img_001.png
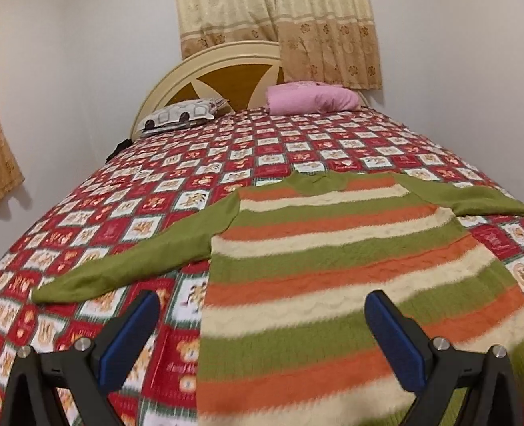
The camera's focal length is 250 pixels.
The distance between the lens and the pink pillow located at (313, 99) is 1232 millimetres.
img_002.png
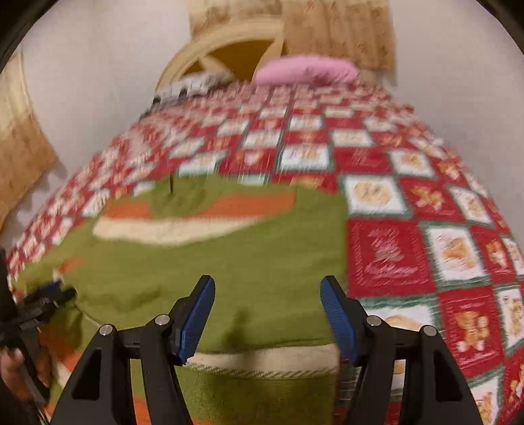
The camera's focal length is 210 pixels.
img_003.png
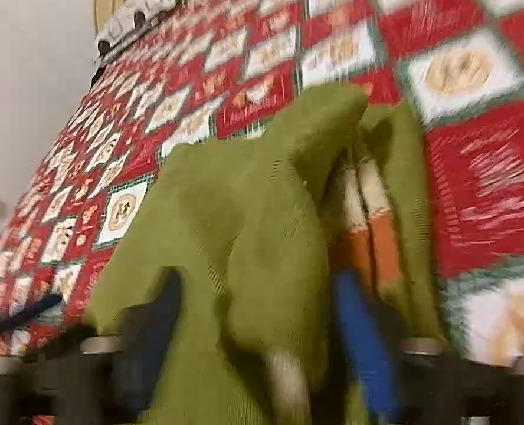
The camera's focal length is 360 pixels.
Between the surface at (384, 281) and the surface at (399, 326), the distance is 60 millimetres.
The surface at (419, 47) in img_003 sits 251 millimetres from the camera.
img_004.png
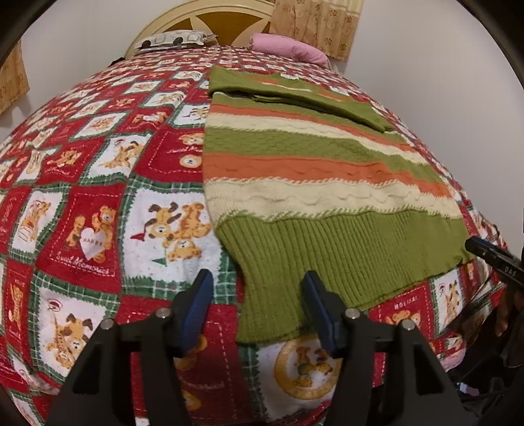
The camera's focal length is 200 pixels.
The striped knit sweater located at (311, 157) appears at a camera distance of 190 millimetres.
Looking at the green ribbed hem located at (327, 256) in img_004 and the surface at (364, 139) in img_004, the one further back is the surface at (364, 139) in img_004.
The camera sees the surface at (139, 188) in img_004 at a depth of 138 millimetres.
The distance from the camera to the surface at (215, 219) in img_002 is 248 millimetres.
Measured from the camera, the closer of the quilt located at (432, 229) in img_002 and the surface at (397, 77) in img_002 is the quilt located at (432, 229) in img_002.
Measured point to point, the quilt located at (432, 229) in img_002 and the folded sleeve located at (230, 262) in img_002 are 233 millimetres apart.
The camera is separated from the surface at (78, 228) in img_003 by 468 millimetres.
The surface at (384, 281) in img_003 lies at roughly 148 millimetres from the camera.
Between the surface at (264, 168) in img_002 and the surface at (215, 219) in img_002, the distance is 120 millimetres.
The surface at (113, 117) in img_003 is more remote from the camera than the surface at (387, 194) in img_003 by 558 millimetres.
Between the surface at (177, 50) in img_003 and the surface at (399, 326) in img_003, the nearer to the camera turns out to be the surface at (399, 326) in img_003.
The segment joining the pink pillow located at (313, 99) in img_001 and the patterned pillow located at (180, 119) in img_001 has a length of 829 millimetres.
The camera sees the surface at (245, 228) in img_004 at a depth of 131 millimetres.
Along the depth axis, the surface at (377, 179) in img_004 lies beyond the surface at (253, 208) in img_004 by 51 millimetres.
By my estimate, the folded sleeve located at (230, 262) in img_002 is 192 millimetres from the camera.
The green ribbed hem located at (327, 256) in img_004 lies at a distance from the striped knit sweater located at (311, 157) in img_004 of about 106 millimetres.
